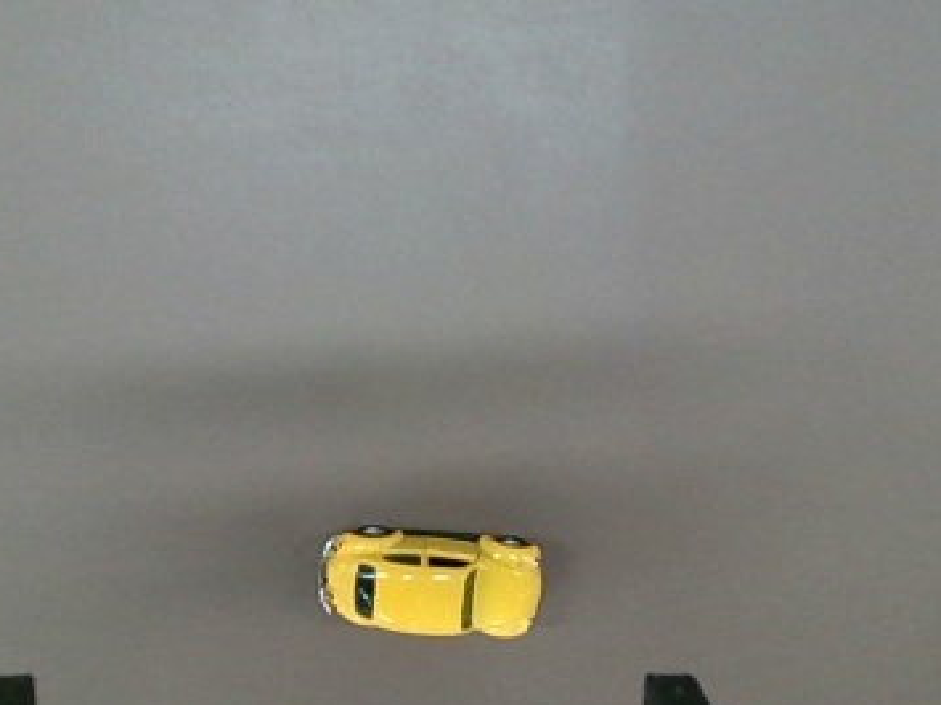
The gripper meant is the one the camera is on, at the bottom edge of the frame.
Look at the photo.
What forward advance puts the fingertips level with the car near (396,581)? About 31.2 cm
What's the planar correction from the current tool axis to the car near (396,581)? 0.4 cm right, then 9.4 cm down
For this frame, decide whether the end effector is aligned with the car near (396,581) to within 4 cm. Nope
